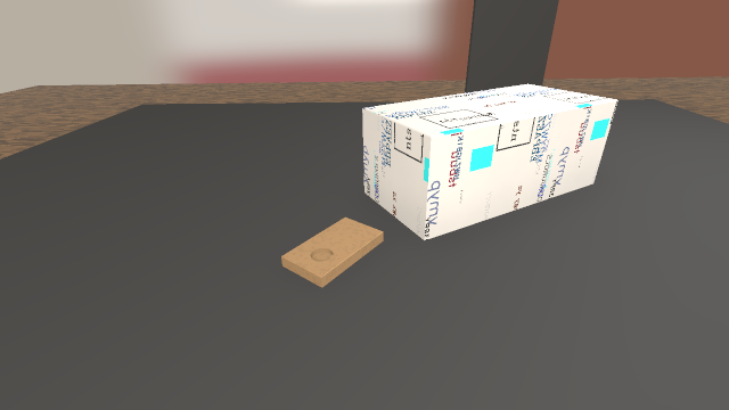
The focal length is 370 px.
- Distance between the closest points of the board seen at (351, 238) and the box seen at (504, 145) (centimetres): 3 centimeters
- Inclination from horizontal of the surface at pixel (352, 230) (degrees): 0°
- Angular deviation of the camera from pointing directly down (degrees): 62°
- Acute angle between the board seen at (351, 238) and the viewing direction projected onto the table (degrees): 39°
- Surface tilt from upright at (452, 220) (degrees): 0°
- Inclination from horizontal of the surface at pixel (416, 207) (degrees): 90°
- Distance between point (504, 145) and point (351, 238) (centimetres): 14 centimeters
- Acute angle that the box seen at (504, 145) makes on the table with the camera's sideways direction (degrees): 28°
